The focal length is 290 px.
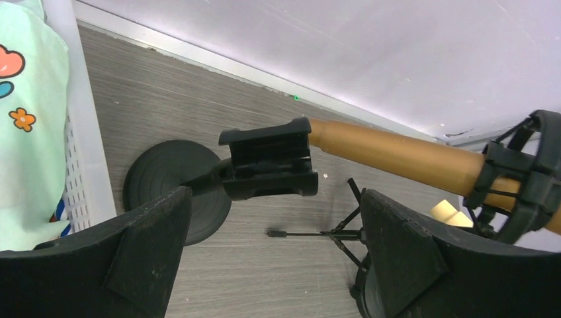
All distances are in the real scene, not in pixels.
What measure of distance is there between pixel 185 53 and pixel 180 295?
271 millimetres

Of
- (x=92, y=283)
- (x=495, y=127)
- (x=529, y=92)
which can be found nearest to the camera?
(x=92, y=283)

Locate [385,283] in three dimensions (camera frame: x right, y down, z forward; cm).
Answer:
(4.2, 4.9, 11.4)

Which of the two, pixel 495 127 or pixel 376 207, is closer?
pixel 376 207

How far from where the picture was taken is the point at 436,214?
33.3 centimetres

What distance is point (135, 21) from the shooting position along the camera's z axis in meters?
0.32

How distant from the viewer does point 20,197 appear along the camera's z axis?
0.622 ft

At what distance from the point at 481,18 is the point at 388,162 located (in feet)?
0.72

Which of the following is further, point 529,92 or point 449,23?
point 529,92

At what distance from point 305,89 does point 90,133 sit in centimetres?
31.5

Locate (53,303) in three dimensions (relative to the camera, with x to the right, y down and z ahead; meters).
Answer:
(-0.048, 0.030, 0.060)

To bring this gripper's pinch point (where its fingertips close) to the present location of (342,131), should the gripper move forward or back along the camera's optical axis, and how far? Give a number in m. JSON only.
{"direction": "forward", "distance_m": 0.093}

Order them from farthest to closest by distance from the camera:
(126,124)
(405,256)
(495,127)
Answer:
1. (495,127)
2. (126,124)
3. (405,256)

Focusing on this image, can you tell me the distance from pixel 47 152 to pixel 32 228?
0.176ft

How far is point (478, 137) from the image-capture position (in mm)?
625

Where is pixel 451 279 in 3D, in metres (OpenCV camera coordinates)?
(0.043, 0.030, 0.071)

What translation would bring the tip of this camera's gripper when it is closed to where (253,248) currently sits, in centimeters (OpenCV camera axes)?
(-2.9, 8.7, 19.3)

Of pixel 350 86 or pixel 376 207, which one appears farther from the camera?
pixel 350 86

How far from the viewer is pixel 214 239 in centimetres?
31.9

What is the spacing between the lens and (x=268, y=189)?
0.488ft

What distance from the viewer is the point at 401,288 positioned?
0.10 m

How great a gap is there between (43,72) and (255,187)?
0.17m

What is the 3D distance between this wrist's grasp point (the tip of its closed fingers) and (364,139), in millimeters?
115

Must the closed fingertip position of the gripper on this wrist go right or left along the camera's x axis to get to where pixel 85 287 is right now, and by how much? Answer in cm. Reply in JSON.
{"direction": "left", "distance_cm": 4.4}

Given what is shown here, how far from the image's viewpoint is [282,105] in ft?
1.33

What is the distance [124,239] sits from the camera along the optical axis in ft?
0.28

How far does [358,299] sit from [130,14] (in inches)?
18.27
